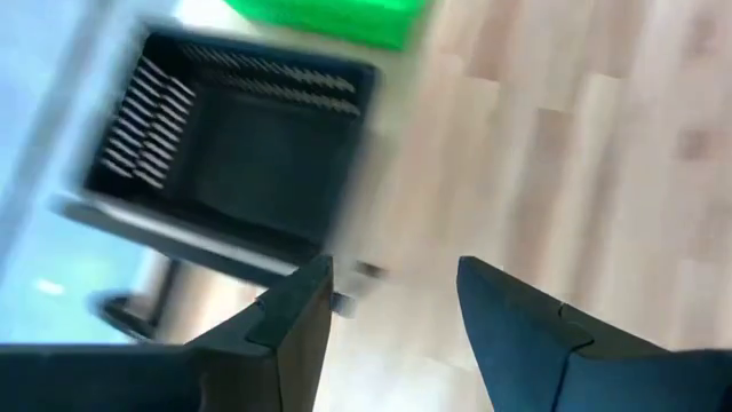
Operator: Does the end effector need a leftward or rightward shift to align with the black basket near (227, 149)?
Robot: left
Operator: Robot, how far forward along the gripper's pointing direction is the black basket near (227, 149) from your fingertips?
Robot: around 31.2 cm
